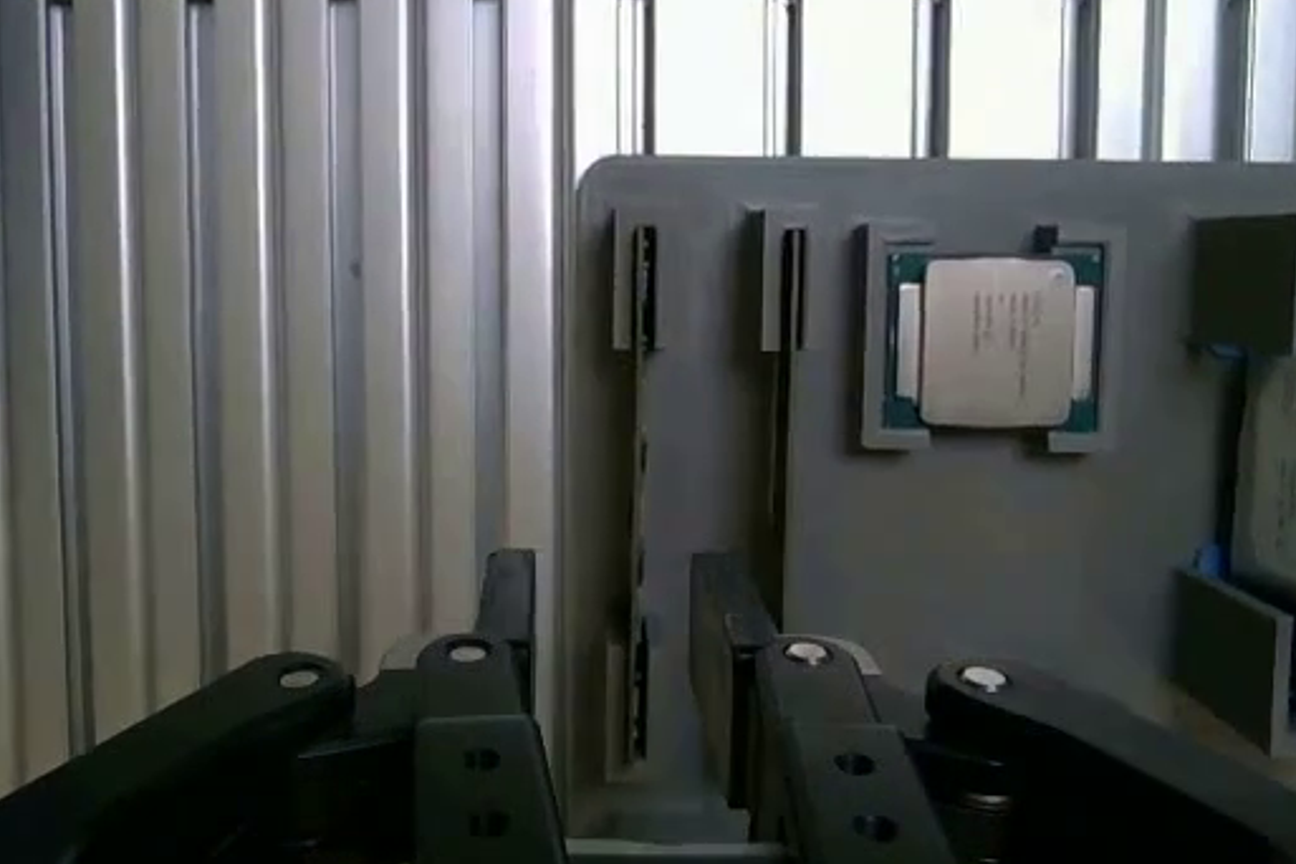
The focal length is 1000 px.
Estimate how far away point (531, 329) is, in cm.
27.8
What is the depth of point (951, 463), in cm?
26.6
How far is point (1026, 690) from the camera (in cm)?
10.0
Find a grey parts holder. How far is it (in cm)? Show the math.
Position in the image: (981, 544)
Edges: (570, 492), (1227, 499)
Size in the image = sqrt((1227 - 570)**2 + (499 - 492)**2) = 657 px
Actual size ~ 17.6 cm
Depth = focal length * actual size / size in the image = 1000 * 17.6 / 657 = 26.8 cm
